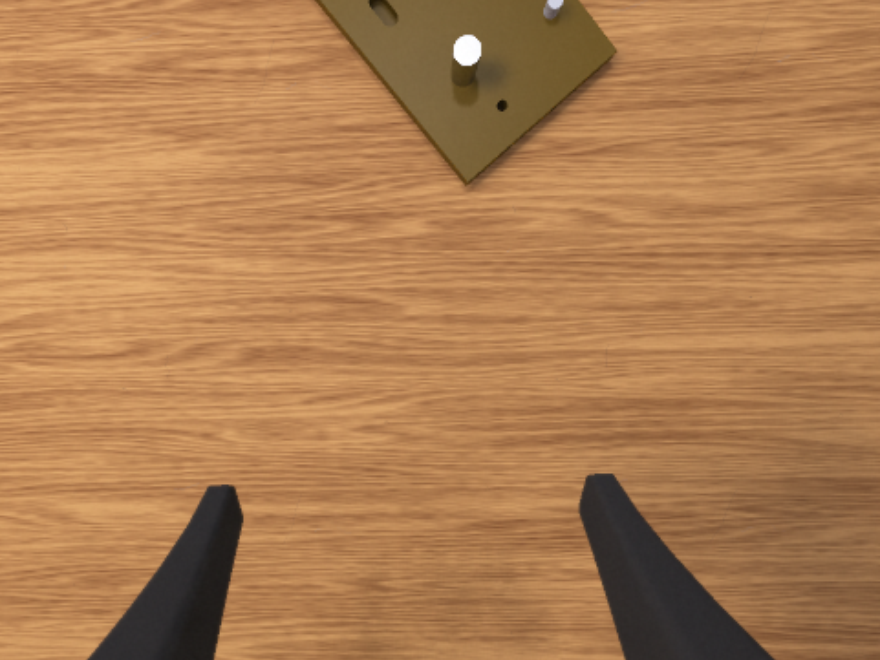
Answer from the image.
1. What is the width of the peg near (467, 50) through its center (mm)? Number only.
18
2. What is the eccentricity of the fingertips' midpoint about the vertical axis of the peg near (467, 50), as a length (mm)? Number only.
202
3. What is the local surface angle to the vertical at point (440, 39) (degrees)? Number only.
90
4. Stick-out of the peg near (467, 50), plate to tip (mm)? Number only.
41
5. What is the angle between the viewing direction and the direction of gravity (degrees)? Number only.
5
